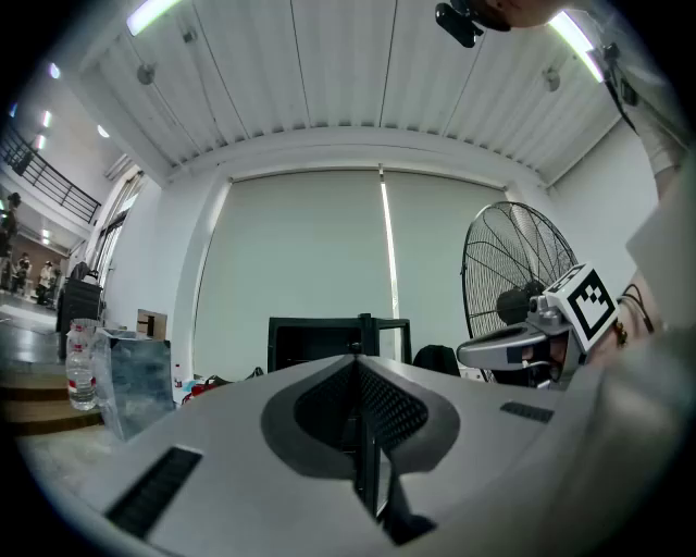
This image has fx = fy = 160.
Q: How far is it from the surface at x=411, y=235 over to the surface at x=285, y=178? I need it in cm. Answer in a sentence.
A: From the surface at x=411, y=235 to the surface at x=285, y=178 it is 147 centimeters.
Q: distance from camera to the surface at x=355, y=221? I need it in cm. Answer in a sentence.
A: In camera coordinates, the surface at x=355, y=221 has a depth of 143 centimeters.
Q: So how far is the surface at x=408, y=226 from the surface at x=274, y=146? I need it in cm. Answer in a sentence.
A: A straight line from the surface at x=408, y=226 to the surface at x=274, y=146 would be 169 centimeters long.
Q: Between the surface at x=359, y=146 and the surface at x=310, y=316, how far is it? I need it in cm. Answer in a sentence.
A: Between the surface at x=310, y=316 and the surface at x=359, y=146, the distance is 176 centimeters.
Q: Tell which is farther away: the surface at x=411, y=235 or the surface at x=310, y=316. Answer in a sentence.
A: From the camera's viewpoint, the farther of the surface at x=411, y=235 and the surface at x=310, y=316 is the surface at x=411, y=235.
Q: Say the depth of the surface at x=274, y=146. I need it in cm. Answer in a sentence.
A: The camera's distance to the surface at x=274, y=146 comes out to 144 centimeters.
